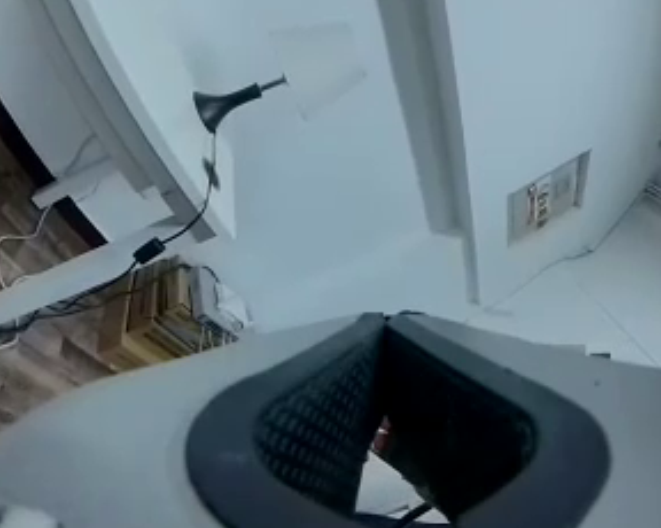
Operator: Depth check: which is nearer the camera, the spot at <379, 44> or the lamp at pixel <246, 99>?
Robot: the lamp at pixel <246, 99>
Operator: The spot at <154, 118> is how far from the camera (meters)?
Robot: about 0.436 m
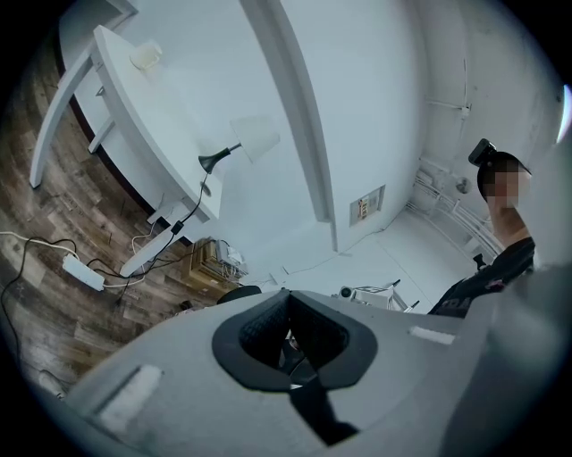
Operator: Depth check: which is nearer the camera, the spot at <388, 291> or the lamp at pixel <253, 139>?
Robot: the spot at <388, 291>
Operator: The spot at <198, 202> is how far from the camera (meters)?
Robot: about 0.373 m
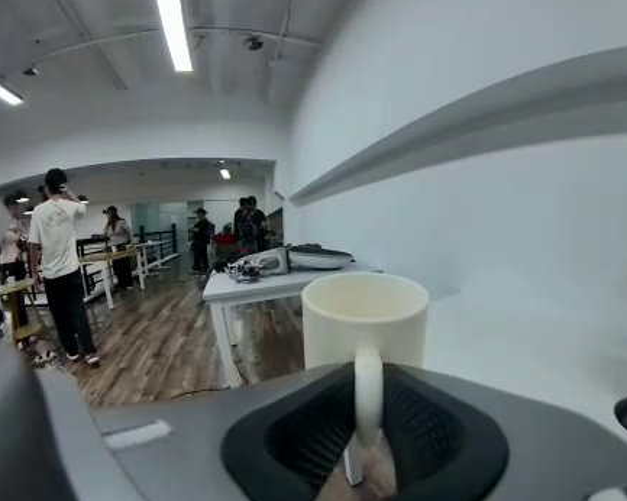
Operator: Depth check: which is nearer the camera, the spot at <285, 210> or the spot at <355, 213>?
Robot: the spot at <355, 213>
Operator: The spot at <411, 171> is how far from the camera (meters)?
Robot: about 0.982 m
